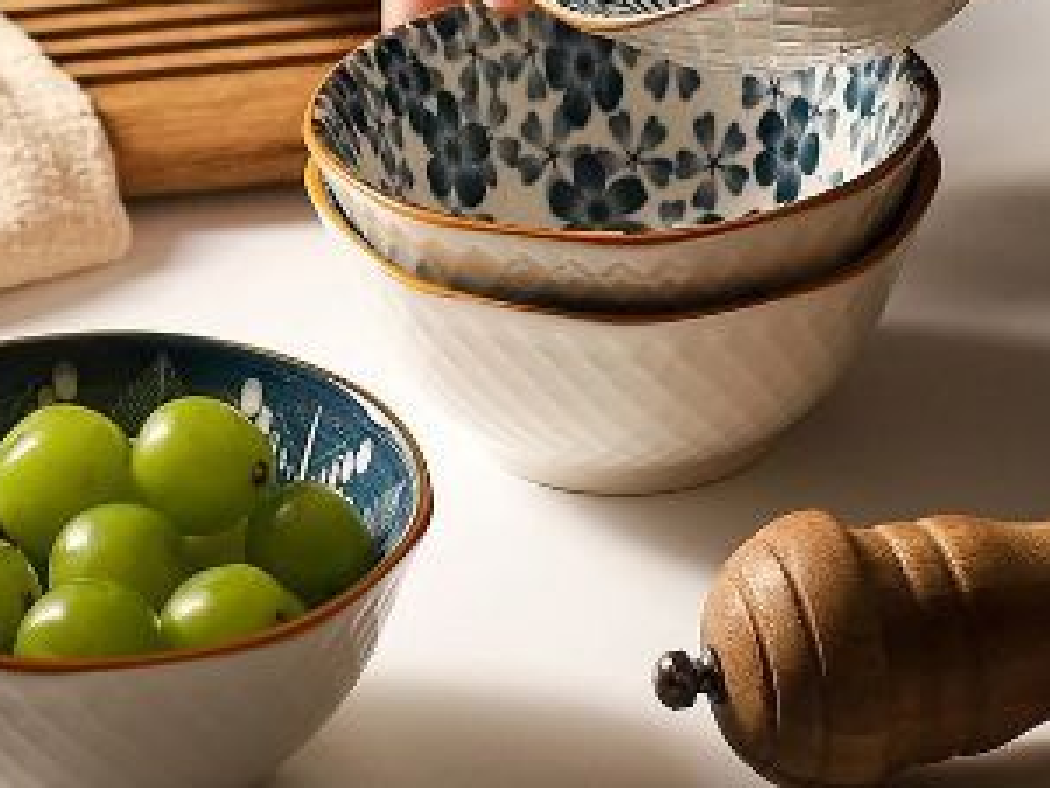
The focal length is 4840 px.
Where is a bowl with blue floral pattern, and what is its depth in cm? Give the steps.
Location: (607, 159)
Edge pixels: (306, 138), (908, 173)
Apparent size = sqrt((908 - 306)^2 + (173 - 138)^2) = 603 px
Physical size: about 11.9 cm
Depth = focal length * physical size / apparent size = 4840 * 11.9 / 603 = 95.5 cm
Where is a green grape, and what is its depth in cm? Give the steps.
Location: (57, 474)
Edge pixels: (1, 527), (113, 422)
Apparent size = sqrt((113 - 1)^2 + (527 - 422)^2) = 154 px
Physical size: about 2.5 cm
Depth = focal length * physical size / apparent size = 4840 * 2.5 / 154 = 78.6 cm
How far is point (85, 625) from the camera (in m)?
0.765
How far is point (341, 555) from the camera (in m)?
0.796
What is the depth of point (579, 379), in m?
0.870
